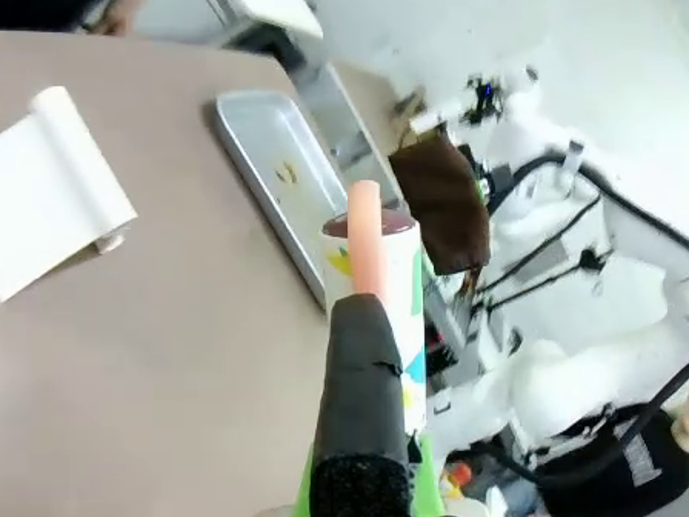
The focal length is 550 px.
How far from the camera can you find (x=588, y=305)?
12.004 feet

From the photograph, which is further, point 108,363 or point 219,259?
point 219,259

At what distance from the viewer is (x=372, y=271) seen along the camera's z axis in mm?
174

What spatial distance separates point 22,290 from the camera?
34.8 cm

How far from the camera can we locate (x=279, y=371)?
0.602 m

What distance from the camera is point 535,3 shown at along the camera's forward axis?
3.535 m

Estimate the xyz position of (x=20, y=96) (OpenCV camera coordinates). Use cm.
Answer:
(-28.4, -15.3, 42.5)

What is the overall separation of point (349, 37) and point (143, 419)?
4.069 meters

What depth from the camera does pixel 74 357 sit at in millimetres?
365

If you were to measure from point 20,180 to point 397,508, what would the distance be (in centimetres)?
34.3

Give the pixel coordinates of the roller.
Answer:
(372, 262)

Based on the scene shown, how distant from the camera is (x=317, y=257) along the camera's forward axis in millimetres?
843

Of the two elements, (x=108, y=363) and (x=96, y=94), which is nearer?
(x=108, y=363)

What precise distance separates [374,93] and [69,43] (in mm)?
2307

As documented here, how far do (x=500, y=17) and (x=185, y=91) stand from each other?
3570mm

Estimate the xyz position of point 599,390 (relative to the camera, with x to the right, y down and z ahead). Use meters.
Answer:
(0.439, 0.215, 0.866)

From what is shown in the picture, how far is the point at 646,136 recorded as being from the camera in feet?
11.459

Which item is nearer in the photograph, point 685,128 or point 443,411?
point 443,411
